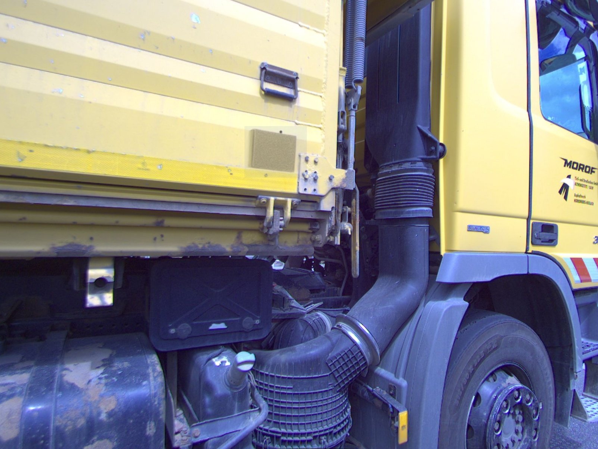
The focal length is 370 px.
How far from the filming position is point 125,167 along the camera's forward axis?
4.13 ft

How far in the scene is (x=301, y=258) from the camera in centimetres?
319

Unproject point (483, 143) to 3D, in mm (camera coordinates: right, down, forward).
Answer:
(864, -361, 1689)

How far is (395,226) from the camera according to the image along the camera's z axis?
5.84 ft

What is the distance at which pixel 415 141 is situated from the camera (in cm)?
157

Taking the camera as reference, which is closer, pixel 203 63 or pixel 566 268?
pixel 203 63

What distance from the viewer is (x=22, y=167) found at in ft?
3.52

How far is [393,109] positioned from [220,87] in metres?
0.93

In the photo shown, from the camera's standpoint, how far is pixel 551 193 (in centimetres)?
194

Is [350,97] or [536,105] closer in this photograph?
[350,97]

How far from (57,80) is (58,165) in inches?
9.6

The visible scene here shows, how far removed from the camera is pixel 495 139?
5.14 ft

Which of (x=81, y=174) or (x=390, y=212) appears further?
(x=390, y=212)

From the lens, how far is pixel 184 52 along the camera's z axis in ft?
3.34

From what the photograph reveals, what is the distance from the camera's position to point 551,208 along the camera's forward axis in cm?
195

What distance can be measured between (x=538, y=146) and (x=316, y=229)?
1478mm

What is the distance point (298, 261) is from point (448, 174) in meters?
1.96

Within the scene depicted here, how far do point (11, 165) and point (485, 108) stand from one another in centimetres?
171

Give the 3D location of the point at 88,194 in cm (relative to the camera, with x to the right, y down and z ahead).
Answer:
(-67, -9, 121)

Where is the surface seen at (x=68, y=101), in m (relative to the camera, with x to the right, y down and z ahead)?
(-0.70, -0.36, 1.15)

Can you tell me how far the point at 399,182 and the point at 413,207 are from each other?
119mm

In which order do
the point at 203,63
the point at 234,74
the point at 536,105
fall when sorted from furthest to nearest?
the point at 536,105 > the point at 234,74 > the point at 203,63

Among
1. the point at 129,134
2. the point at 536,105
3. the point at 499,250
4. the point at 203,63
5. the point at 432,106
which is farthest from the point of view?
the point at 536,105
